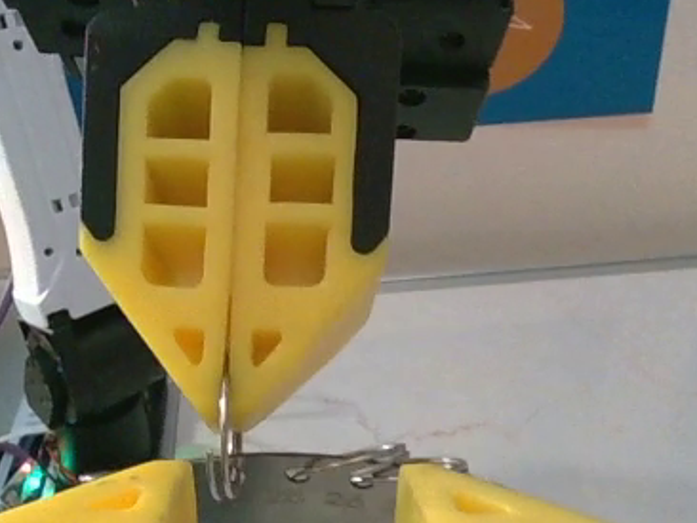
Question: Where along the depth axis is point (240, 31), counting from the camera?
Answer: 121 millimetres

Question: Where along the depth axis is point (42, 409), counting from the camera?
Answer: 450 millimetres

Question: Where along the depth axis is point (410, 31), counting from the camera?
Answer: 154 millimetres

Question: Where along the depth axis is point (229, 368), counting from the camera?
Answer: 119 millimetres

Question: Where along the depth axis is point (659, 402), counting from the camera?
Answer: 596 millimetres

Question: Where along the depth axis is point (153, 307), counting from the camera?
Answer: 118 millimetres

